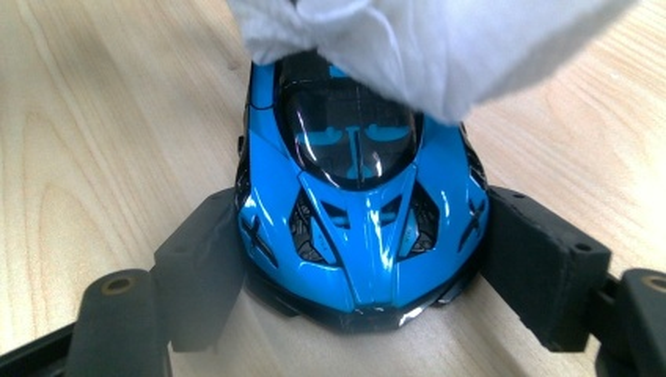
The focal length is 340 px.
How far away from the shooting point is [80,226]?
0.364ft

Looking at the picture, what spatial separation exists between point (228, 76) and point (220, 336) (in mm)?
104

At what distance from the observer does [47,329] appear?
0.095m

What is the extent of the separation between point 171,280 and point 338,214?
37 millimetres

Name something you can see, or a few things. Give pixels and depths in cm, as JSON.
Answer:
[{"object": "blue toy car", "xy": [357, 204], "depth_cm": 7.7}]

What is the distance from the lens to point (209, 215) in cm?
7.5

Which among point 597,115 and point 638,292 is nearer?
point 638,292

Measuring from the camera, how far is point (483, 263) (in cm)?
8.4

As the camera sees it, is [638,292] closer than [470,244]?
Yes

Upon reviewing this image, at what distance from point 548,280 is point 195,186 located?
0.105 metres

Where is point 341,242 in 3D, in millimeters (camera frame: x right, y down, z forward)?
(2, 13, 84)

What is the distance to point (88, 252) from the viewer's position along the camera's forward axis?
106mm

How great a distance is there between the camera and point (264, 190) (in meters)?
0.078

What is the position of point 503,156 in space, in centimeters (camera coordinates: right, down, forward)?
(6.2, -1.1, 12.3)

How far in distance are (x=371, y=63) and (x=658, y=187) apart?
11.2cm

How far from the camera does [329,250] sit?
3.30 inches

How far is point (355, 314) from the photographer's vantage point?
81 mm
